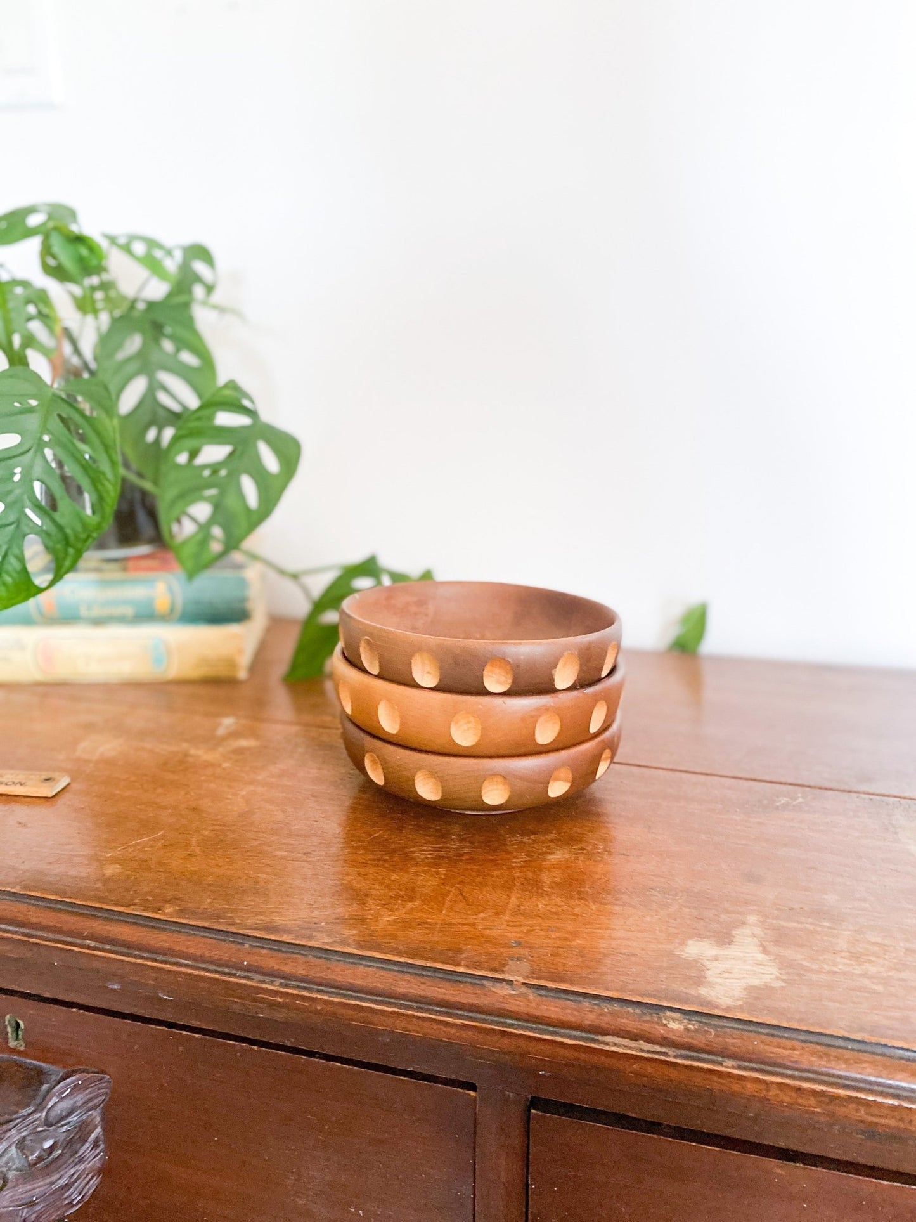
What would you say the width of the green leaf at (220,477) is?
0.080 m
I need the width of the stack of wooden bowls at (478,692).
0.147 m
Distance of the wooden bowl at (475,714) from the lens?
0.499 m
